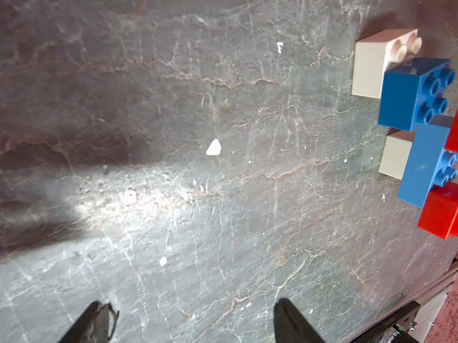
Q1. What is the Euclidean distance from the gripper fingertips to the blue square @ (417,81) (cm)?
A1. 16.4

